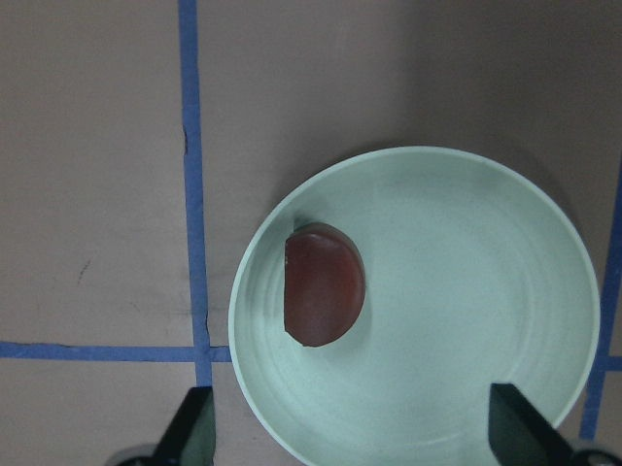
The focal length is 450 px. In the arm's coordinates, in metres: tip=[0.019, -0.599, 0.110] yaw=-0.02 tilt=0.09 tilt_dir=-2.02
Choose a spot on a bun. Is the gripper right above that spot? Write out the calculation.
Bun: pixel (323, 283)
Going straight down, the gripper lands at: (343, 320)
Offset right in the picture ≈ -0.009 m
Offset up in the picture ≈ 0.020 m
Picture right, in the arm's axes = (cos(yaw), sin(yaw)) = (cos(-0.02), sin(-0.02)) = (1.000, -0.020)
Picture up, in the arm's axes = (-sin(yaw), cos(yaw)) = (0.020, 1.000)
Move = offset right × picture right + offset up × picture up = -0.009 × (1.000, -0.020) + 0.020 × (0.020, 1.000) = (-0.009, 0.020) m
Target = tip + move = (0.019, -0.599) + (-0.009, 0.020) = (0.010, -0.579) m
Length of the move = √((-0.009)² + 0.020²) = 0.022 m
Lined up (within 0.02 m)? 0.022 ≥ 0.02, so no
